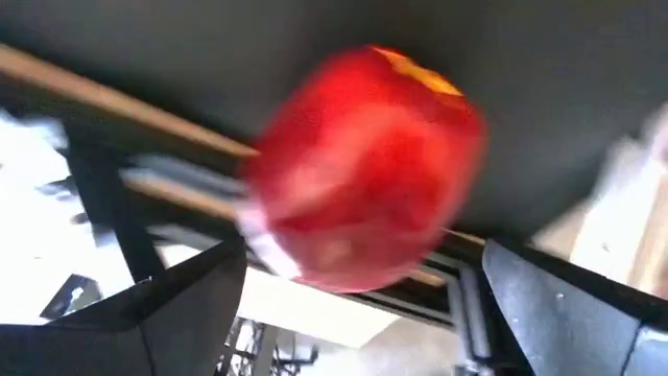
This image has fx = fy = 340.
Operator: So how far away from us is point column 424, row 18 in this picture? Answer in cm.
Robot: 12
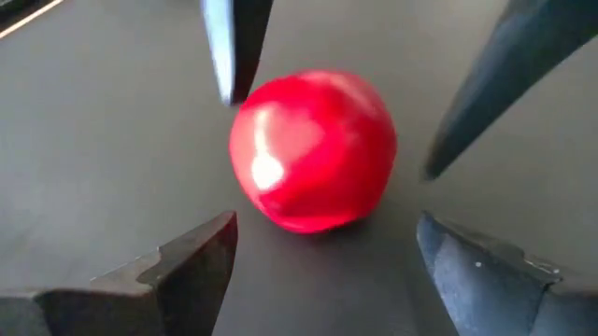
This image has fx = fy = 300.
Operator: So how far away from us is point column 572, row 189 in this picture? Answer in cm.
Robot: 14
